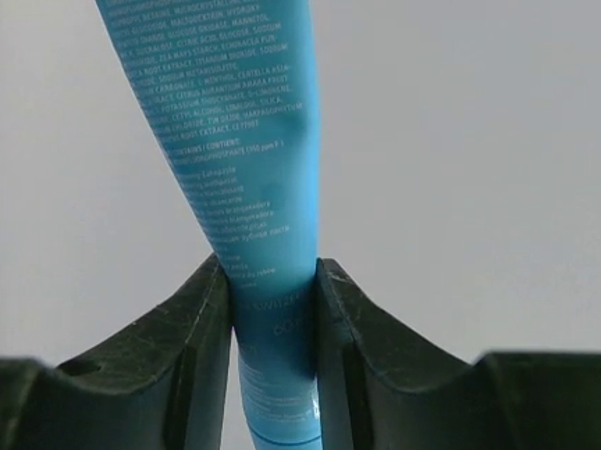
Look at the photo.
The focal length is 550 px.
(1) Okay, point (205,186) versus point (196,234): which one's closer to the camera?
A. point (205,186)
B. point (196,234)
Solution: A
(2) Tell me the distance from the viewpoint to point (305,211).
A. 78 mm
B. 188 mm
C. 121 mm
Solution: C
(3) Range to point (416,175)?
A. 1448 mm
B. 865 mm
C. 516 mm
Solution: C
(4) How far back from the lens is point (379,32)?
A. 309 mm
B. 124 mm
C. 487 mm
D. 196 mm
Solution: C
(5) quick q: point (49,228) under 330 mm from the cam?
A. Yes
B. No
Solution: B
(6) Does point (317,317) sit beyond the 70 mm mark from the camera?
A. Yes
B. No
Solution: A
